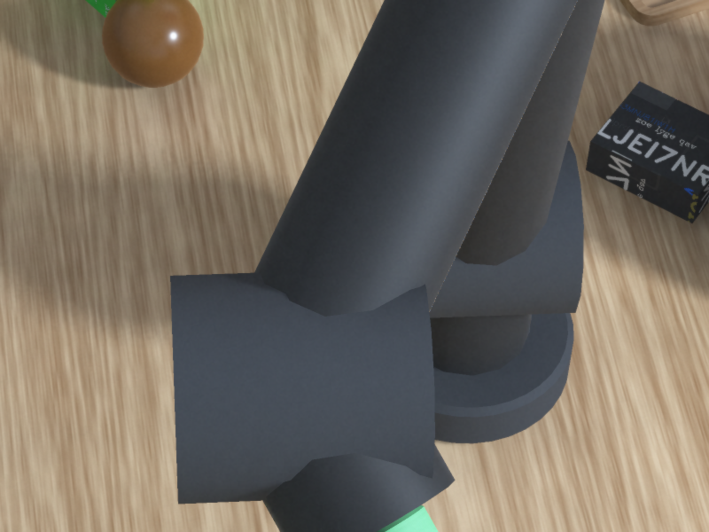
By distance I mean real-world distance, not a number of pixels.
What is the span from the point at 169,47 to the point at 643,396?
381mm

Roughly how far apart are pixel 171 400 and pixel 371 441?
1.541ft

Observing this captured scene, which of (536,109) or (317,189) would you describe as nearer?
(317,189)

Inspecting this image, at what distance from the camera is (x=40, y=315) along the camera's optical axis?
155.0cm

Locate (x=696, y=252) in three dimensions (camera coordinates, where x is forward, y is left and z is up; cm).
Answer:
(160.0, -21.7, 0.9)

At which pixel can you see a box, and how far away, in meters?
[656, 152], 1.613 meters

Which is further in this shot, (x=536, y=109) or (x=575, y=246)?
(x=575, y=246)

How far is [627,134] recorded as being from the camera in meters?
1.62

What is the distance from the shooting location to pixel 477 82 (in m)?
1.07

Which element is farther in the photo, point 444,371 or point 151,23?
point 151,23

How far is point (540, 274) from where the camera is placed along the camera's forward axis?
1.41 m

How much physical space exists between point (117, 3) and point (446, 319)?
347mm

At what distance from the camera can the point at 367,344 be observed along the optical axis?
105.6 cm

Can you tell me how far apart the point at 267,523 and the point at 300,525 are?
1.279 feet

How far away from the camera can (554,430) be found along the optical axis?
1.51 m

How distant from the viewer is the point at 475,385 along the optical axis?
1484mm

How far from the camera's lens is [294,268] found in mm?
1071

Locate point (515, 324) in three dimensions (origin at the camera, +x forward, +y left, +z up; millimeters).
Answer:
(1468, -94, -34)
